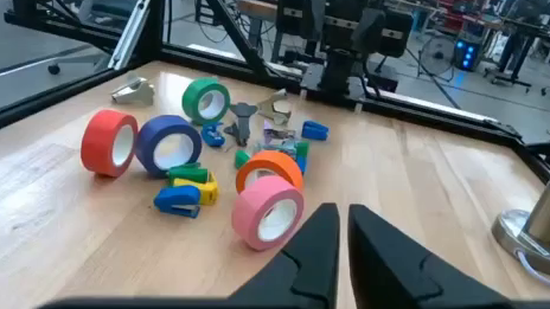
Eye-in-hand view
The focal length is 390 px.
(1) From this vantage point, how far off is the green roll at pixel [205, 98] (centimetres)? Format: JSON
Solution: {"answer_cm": 52.5}
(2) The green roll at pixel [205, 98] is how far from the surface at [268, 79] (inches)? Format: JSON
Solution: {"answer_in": 10.0}
